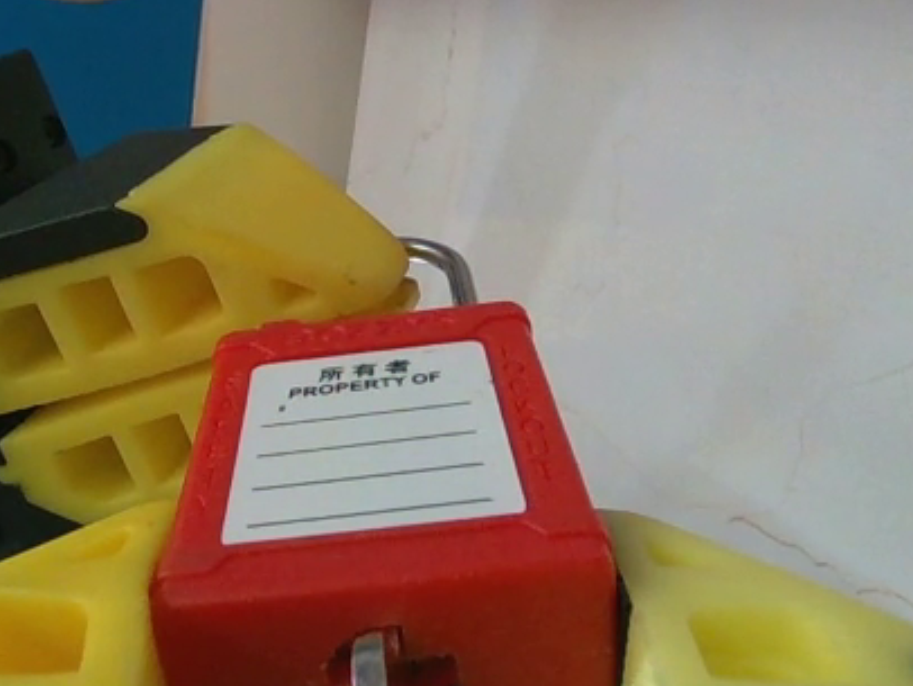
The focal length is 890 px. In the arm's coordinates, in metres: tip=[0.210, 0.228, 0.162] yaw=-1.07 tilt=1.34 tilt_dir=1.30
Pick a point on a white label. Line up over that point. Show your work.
White label: at (374, 439)
Spot straight below the gripper: right of the picture
Offset right in the picture ≈ 0.011 m (measured in the arm's xy plane; from this camera angle, the point appears left of the landing spot)
Offset up in the picture ≈ 0.012 m
Picture right, in the arm's axes = (cos(yaw), sin(yaw)) = (cos(-1.07), sin(-1.07)) = (0.480, -0.877)
Picture up, in the arm's axes = (-sin(yaw), cos(yaw)) = (0.877, 0.480)
Move = offset right × picture right + offset up × picture up = 0.011 × (0.480, -0.877) + 0.012 × (0.877, 0.480) = (0.016, -0.004) m
Goal = tip + move = (0.210, 0.228) + (0.016, -0.004) = (0.226, 0.224) m
Distance to move = √(0.016² + (-0.004)²) = 0.016 m
Lined up to begin with (within 0.02 m)? 0.016 < 0.02, so yes
